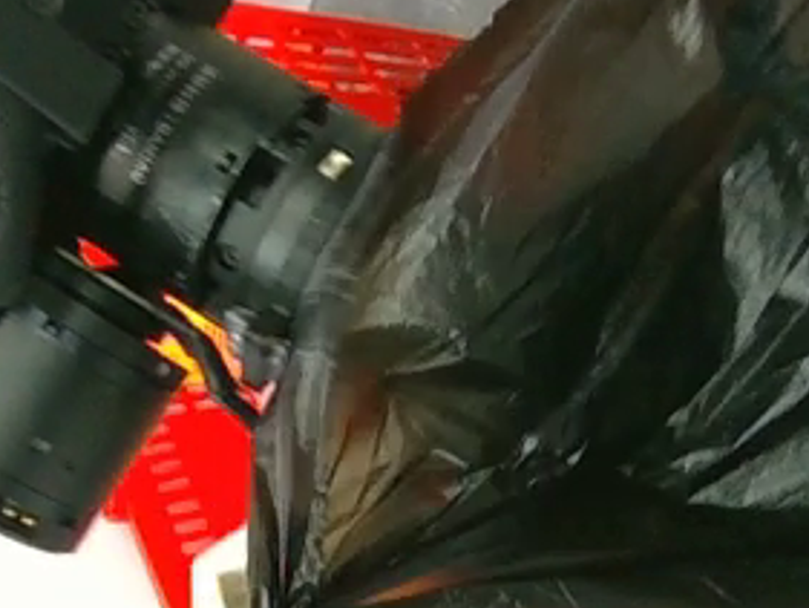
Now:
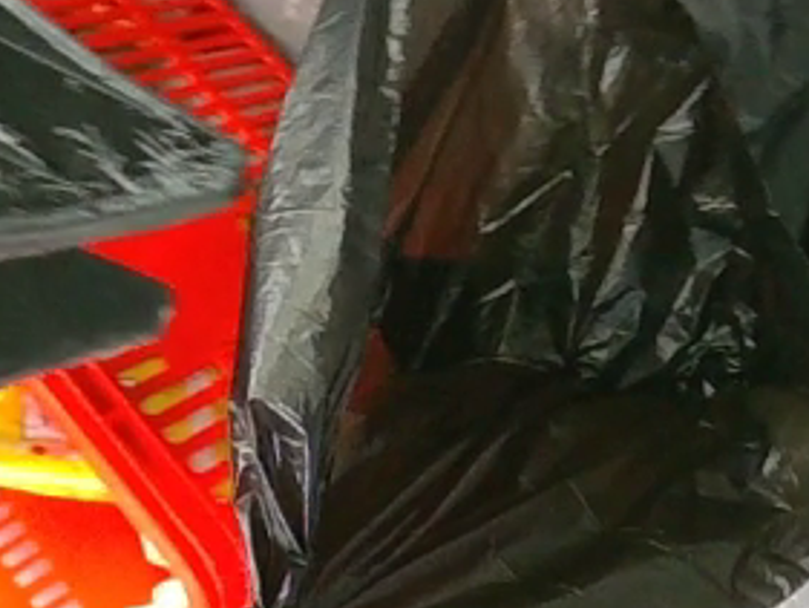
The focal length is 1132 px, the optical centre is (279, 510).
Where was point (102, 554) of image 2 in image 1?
out of view
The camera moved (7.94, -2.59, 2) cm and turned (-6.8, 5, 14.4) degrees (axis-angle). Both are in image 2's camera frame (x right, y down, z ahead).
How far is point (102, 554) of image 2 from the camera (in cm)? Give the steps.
Same point in image 1: out of view, so can't triangulate
Depth ≈ 71.4 cm
